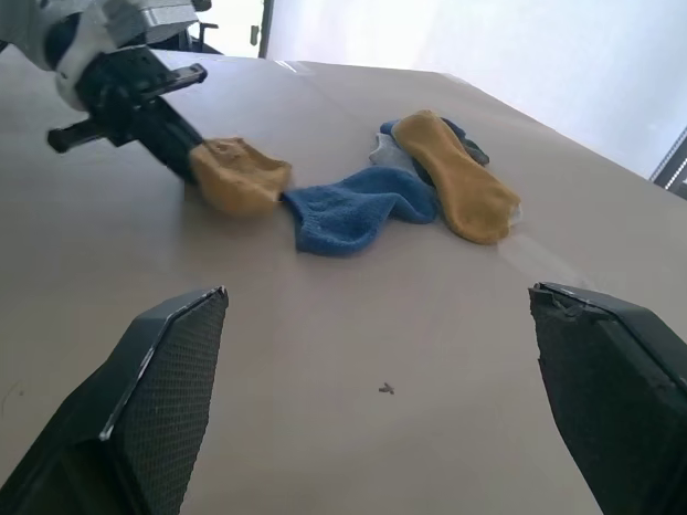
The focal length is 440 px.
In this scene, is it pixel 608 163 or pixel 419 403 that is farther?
pixel 608 163

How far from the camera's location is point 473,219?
0.383m

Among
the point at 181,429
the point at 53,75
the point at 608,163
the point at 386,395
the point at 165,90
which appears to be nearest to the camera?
the point at 181,429

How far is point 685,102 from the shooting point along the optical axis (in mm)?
730

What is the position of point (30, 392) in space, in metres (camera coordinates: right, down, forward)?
(-0.136, 0.059, 0.186)

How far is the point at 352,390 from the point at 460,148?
1.021 ft

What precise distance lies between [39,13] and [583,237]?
49.3cm

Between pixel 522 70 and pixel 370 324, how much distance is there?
0.866m

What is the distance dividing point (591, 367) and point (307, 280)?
22.1cm

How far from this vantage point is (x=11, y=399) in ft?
0.597

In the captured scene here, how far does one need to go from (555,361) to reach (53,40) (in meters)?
0.358

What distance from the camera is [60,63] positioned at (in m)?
0.289

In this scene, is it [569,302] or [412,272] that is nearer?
[569,302]

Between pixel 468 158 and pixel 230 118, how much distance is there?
0.825 feet

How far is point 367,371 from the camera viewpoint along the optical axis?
0.236m

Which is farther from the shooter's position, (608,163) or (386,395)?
(608,163)

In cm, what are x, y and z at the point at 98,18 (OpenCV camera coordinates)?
(-15.1, -14.7, 26.1)

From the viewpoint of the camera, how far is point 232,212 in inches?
12.12

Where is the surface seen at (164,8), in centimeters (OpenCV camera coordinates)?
(-10.8, -15.1, 25.7)

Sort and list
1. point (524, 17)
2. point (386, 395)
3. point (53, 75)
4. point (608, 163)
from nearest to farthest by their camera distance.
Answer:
point (386, 395), point (53, 75), point (608, 163), point (524, 17)

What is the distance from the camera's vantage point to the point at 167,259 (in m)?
0.270

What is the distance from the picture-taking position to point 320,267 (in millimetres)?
298

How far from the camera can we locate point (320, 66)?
72.2cm
